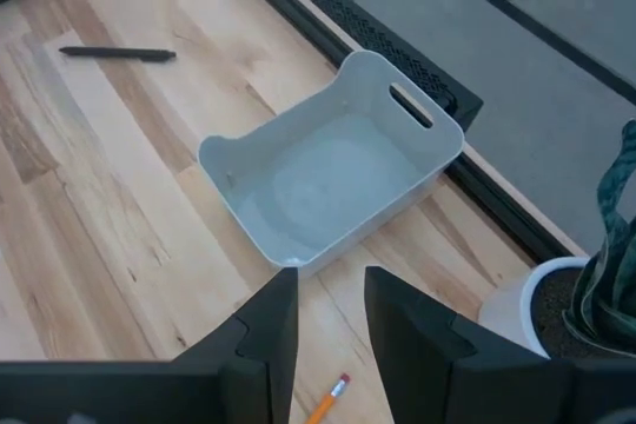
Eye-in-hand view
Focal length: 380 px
what sideways move puts the gripper in line with the potted plant at x=623, y=236? [cm]
Roughly 16.8 centimeters right.

how far is the potted plant at x=623, y=236 in front of gripper along the direction its pointing
[cm]
9.3 centimeters in the pointing direction.

